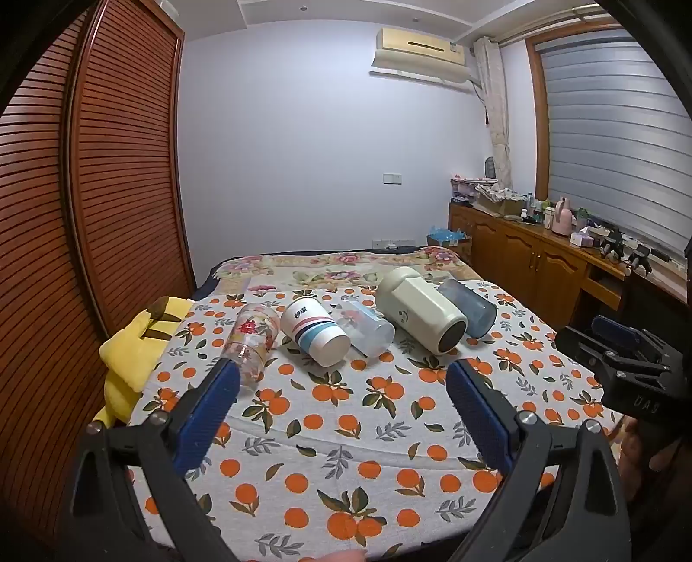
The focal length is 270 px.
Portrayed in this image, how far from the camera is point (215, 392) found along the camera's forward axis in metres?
0.083

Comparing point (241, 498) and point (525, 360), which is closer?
point (241, 498)

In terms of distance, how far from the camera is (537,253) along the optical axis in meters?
1.332

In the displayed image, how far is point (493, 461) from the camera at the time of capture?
61 mm

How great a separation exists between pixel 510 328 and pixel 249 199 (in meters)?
2.152

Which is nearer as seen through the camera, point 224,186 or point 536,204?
point 536,204

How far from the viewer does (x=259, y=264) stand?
1377 mm

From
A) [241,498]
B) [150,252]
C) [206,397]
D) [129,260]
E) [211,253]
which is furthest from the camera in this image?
[211,253]

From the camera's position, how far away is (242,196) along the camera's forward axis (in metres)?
2.045

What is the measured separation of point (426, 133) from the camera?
2050mm

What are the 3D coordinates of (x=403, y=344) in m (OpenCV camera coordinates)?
(0.090, 0.086, 0.386)

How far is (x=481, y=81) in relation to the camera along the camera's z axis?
5.397 feet

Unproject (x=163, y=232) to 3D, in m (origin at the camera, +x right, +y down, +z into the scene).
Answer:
(-0.802, -0.244, 0.971)

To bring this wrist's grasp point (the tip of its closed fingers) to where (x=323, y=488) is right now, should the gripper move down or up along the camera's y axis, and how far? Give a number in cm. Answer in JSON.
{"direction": "down", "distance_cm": 14.5}

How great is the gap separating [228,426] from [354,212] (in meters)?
2.201

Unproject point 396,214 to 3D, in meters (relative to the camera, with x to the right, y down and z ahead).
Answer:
(0.488, -0.664, 2.346)

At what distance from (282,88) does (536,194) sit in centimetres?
225.7

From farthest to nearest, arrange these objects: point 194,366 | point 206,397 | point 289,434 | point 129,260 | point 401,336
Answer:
point 129,260, point 401,336, point 194,366, point 289,434, point 206,397

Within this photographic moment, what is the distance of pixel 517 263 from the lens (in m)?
1.527

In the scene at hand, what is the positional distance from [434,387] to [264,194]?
2.138 metres

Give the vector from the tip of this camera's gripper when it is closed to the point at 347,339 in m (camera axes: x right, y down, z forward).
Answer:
(0.006, 0.033, 0.207)

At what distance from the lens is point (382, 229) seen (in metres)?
2.383

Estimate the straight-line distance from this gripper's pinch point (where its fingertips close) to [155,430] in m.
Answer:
0.094

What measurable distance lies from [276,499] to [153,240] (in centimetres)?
109.1

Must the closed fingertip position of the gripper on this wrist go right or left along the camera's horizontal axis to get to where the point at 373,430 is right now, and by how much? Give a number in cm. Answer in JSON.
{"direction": "right", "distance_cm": 3.2}

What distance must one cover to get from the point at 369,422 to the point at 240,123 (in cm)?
230.5

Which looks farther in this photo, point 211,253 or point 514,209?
point 211,253
